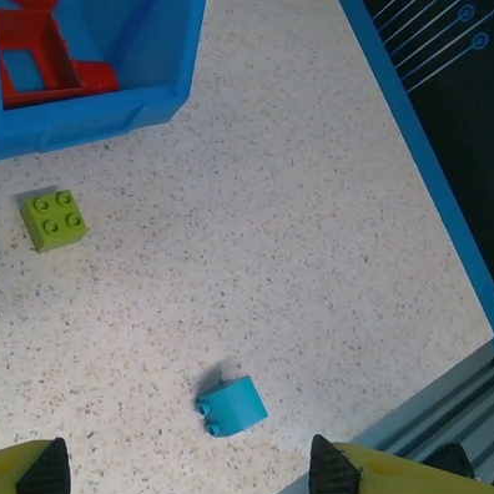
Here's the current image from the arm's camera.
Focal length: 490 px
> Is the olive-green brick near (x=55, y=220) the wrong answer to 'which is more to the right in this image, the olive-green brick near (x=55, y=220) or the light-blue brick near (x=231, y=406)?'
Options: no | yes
yes
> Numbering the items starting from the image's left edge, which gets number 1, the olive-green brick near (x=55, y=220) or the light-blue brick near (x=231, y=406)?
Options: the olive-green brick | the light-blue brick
the olive-green brick
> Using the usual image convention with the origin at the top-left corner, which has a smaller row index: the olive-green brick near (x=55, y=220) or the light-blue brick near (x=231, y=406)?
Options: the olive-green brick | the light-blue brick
the olive-green brick
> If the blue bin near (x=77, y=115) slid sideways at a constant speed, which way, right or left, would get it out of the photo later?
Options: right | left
right
